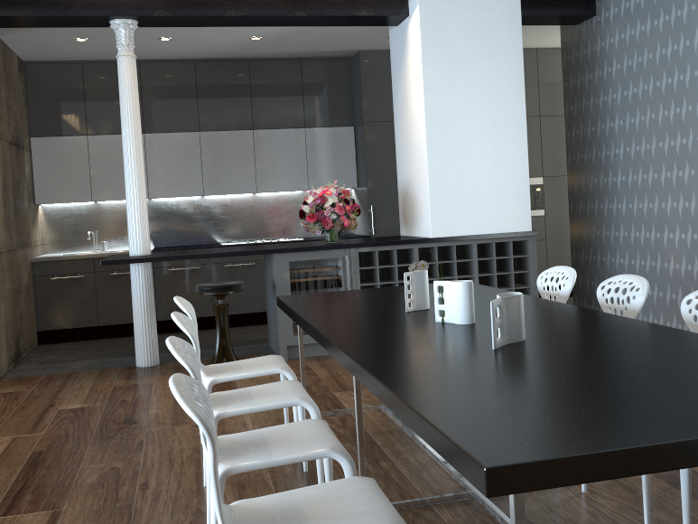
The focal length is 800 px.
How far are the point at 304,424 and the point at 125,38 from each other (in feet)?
15.5

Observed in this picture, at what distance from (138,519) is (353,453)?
114cm

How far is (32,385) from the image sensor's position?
634 centimetres

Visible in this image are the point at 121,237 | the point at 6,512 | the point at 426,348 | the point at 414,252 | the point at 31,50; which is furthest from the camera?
the point at 121,237

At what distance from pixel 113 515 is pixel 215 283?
3201 mm

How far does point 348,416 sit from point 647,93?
392 cm

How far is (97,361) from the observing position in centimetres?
721

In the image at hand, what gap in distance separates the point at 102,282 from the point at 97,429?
3.87 metres

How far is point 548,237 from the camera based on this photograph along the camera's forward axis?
374 inches

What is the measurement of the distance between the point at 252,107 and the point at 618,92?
407 cm

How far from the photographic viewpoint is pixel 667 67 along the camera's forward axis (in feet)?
20.8

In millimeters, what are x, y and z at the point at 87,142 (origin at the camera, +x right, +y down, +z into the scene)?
(-2853, -1306, 8784)

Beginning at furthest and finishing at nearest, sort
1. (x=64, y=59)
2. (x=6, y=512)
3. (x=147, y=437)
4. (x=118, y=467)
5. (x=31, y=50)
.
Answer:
(x=64, y=59), (x=31, y=50), (x=147, y=437), (x=118, y=467), (x=6, y=512)

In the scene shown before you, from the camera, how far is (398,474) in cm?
370

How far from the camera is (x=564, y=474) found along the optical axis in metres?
1.56

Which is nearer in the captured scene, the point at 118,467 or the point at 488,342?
the point at 488,342

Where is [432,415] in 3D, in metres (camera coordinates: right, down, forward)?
(0.20, 0.37, 1.92)

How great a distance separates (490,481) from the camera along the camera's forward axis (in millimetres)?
1524

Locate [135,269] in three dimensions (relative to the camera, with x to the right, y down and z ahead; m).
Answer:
(-1.78, 0.06, 6.76)

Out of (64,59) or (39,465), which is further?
(64,59)

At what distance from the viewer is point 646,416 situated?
1795 mm

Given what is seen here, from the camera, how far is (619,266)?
7.31 meters

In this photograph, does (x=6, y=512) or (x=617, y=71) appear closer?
(x=6, y=512)
